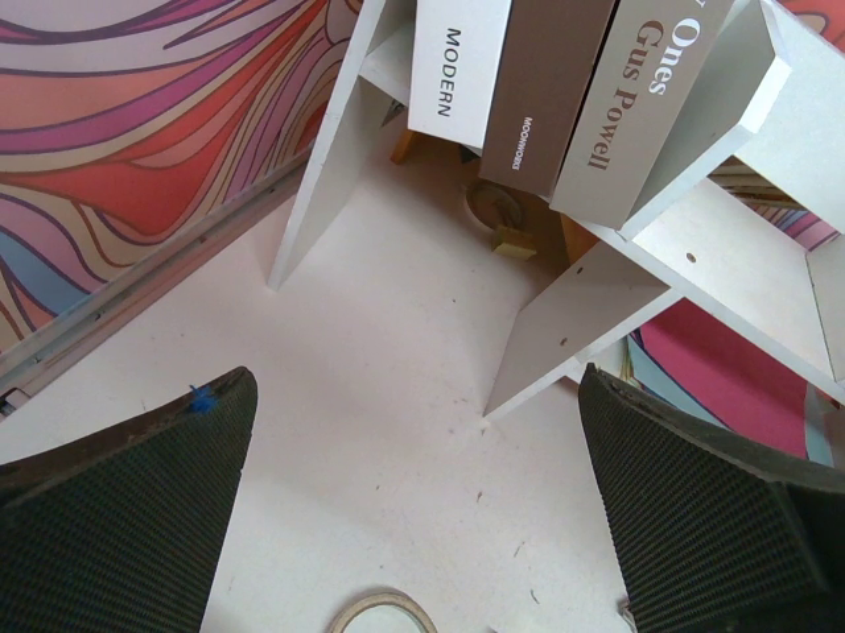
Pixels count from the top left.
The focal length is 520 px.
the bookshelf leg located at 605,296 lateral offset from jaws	right 150 mm
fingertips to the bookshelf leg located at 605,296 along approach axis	198 mm
